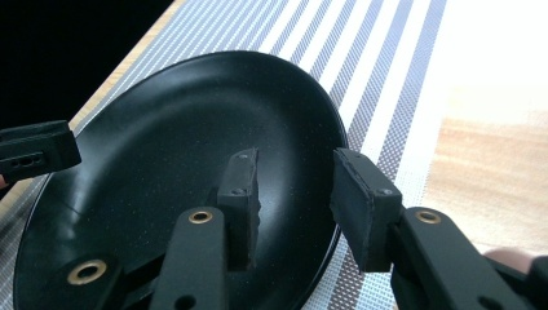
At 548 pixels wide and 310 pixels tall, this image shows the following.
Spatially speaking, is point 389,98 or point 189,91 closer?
point 389,98

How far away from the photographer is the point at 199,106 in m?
0.216

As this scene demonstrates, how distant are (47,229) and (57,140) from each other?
61 mm

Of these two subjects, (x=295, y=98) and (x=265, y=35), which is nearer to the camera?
(x=295, y=98)

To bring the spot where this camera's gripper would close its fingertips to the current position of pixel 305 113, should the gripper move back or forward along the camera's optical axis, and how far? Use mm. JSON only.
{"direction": "forward", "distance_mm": 54}

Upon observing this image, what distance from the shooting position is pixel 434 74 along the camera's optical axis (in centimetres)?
17.7

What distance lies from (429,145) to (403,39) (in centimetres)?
9.1

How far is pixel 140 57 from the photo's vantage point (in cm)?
30.9

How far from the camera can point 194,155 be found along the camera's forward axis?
0.197 meters

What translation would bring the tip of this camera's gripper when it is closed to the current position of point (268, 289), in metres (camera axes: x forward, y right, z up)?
(0.018, -0.011, -0.057)

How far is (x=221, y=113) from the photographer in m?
0.206

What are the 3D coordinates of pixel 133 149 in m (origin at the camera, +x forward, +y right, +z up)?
(0.217, -0.108, 0.004)

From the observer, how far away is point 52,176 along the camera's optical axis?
201mm

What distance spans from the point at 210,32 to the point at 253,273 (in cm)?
24.6

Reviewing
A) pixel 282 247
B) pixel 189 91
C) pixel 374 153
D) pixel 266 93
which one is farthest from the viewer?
pixel 189 91

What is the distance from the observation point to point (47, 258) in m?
0.173

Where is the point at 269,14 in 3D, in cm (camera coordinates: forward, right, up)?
(27.2, -0.3, 13.6)

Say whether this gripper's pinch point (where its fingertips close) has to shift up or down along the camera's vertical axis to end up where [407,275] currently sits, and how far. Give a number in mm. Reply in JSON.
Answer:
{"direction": "down", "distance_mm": 22}

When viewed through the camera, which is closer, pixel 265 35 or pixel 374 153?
pixel 374 153

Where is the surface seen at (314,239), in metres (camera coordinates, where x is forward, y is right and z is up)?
(0.126, 0.019, -0.038)

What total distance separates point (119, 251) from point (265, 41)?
200mm

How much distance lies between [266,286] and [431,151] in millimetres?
111

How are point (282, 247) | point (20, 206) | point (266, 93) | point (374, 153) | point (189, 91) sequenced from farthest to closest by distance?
1. point (20, 206)
2. point (189, 91)
3. point (266, 93)
4. point (374, 153)
5. point (282, 247)

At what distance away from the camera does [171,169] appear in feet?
0.647

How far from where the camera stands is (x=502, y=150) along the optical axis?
14.1 cm

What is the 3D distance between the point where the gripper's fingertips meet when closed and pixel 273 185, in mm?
53
